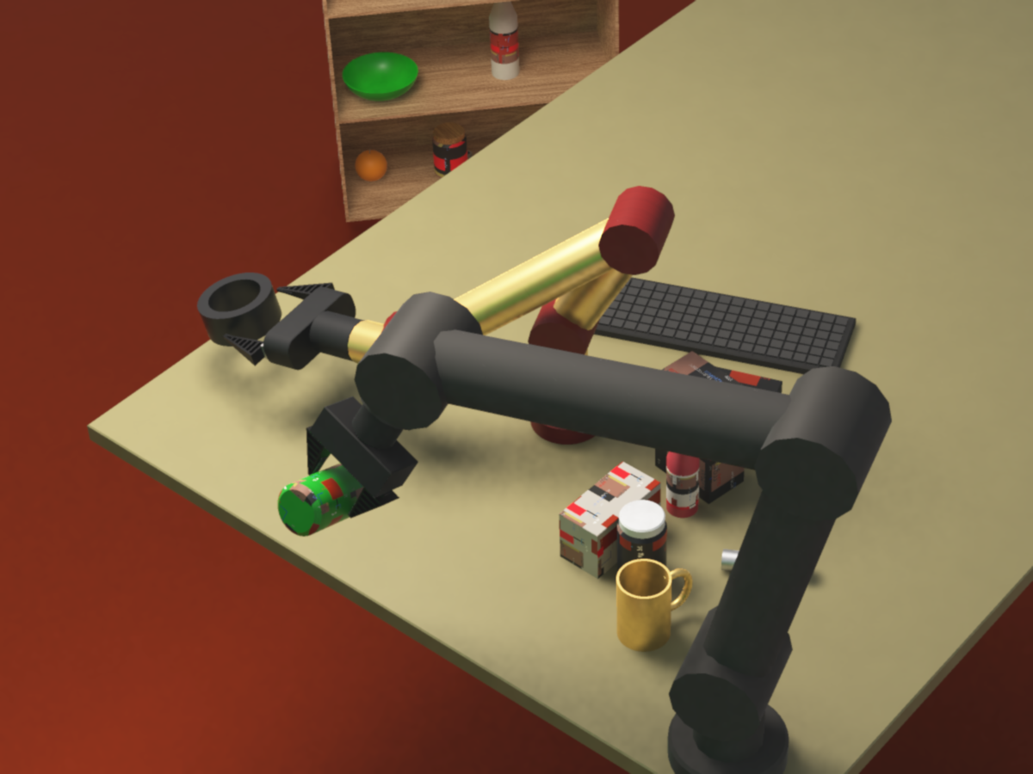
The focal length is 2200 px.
need distance the jar at (318, 500) to the keyboard at (726, 327)
(Unit: m) Format: JSON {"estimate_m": 0.85}
How long is the jar at (318, 500) physically? (Unit: m) Format: JSON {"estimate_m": 0.10}
the depth at the mug? (Unit: m) Format: JSON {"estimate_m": 2.63}
Give me the width of the jar at (318, 500), please. (Unit: m) Format: JSON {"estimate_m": 0.06}
